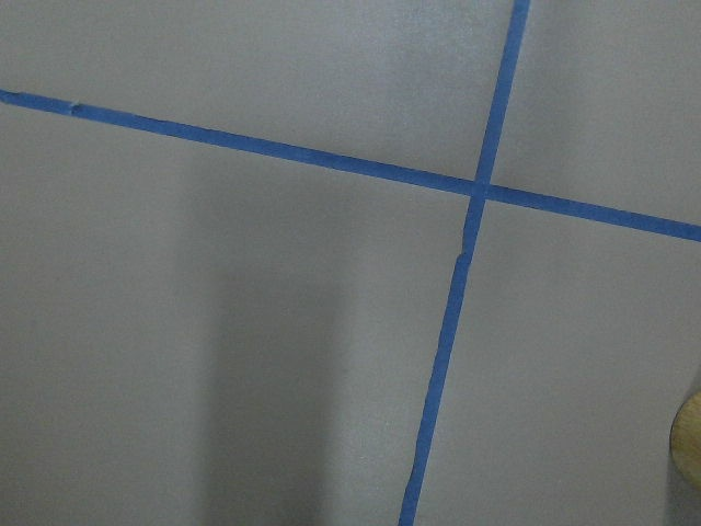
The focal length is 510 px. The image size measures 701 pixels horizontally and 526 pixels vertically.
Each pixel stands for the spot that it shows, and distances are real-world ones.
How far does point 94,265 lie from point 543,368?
31.6cm

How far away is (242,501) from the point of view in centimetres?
35.4

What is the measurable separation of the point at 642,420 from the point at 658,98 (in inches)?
8.26

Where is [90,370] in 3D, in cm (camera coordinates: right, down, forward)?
(-18.6, 7.8, 35.9)

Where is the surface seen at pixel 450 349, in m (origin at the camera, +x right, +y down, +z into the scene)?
(0.066, 0.059, 0.340)

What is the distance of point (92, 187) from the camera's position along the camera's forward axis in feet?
1.16

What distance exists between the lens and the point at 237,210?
13.68 inches

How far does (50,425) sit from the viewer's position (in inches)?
14.27

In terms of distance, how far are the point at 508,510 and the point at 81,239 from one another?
1.143ft

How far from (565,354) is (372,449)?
144 mm

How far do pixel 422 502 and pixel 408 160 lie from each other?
232mm

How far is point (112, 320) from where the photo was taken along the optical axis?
35.7 cm

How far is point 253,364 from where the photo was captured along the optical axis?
0.35 metres

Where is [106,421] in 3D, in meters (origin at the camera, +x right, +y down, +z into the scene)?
(-0.174, 0.114, 0.359)

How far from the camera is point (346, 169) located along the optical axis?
34.1 cm

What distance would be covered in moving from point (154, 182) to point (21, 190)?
0.323ft

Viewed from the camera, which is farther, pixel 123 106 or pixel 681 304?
pixel 123 106

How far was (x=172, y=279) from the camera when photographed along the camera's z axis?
0.35m

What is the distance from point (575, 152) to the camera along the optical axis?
0.33 m
